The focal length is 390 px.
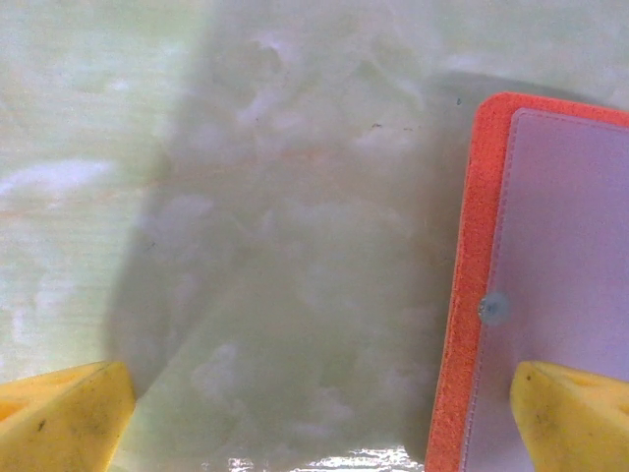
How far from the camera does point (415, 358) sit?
105 mm

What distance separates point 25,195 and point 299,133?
6.8cm

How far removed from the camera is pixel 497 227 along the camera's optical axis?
9.9 cm

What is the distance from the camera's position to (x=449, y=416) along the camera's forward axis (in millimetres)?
99

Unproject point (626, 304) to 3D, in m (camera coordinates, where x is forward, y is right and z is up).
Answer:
(0.107, 0.087, -0.019)

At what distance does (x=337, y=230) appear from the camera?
102 mm

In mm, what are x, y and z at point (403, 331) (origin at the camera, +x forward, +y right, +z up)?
(104, 24, -26)

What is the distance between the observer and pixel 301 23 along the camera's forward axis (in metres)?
0.10

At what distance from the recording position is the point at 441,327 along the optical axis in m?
0.11

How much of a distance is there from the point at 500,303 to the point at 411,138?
0.162ft

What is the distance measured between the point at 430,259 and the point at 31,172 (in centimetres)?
10.2

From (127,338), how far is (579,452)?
9.9cm

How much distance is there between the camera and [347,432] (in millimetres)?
102

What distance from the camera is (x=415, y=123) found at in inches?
4.11

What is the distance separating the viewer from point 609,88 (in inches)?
4.45

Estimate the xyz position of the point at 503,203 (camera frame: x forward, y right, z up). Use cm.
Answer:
(9.9, 4.9, 0.8)

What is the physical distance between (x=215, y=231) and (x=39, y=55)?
0.192 feet

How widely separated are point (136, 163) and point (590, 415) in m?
0.11
